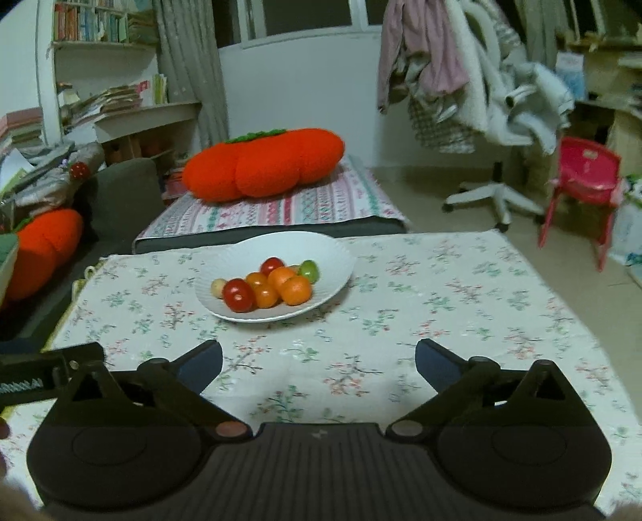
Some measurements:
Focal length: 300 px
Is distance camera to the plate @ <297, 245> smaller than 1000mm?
yes
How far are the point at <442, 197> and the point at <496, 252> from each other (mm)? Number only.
1265
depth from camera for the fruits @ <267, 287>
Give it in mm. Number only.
354
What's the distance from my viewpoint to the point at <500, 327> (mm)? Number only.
303
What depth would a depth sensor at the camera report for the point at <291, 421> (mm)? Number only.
236
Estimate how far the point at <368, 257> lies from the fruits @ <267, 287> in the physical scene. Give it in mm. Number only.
188
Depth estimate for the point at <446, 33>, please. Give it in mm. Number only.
719
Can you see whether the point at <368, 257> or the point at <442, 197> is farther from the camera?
point at <442, 197>
